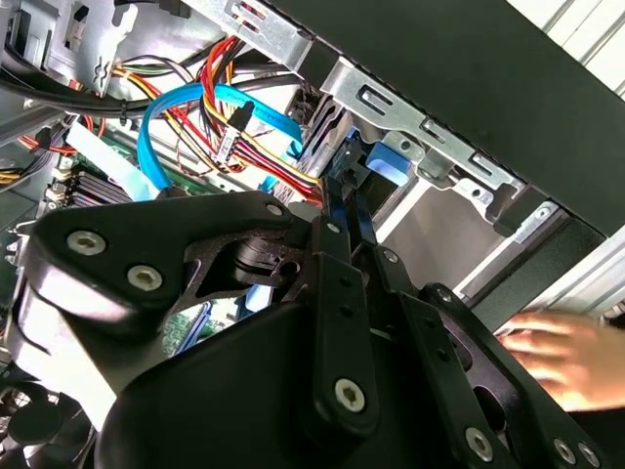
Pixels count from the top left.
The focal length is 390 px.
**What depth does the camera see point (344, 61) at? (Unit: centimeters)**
I'd say 12.1 centimeters.

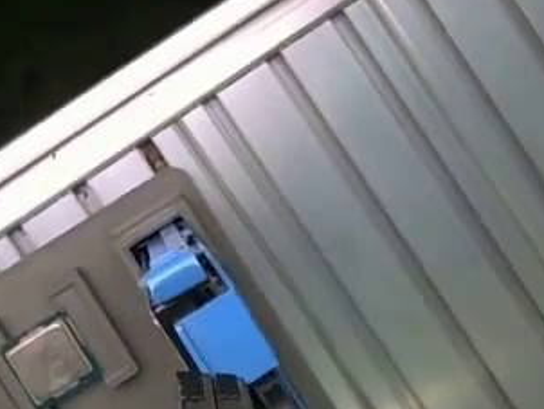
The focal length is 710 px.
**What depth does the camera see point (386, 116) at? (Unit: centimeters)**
I'd say 37.9 centimeters.

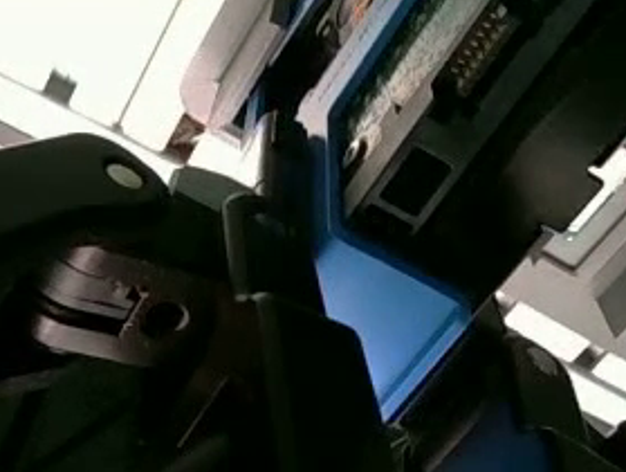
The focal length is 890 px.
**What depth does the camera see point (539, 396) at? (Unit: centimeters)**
I'd say 11.9 centimeters.

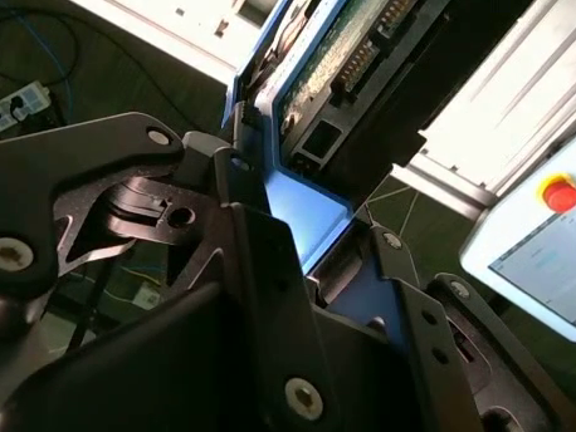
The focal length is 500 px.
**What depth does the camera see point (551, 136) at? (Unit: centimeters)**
I'd say 51.5 centimeters.

